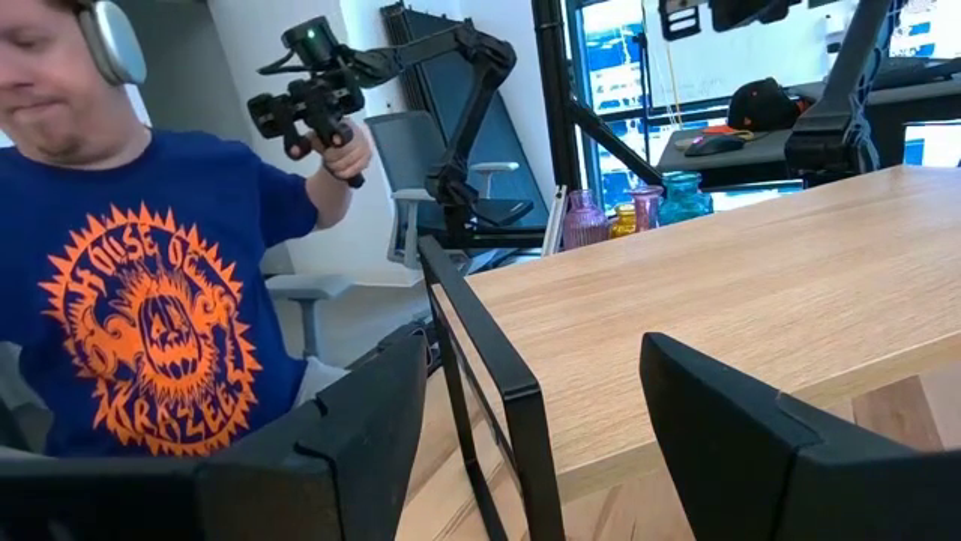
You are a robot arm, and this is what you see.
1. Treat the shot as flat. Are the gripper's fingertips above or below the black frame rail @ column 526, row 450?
above
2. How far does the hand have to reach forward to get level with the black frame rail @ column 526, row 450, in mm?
about 12 mm
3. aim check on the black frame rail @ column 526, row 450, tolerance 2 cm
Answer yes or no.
no
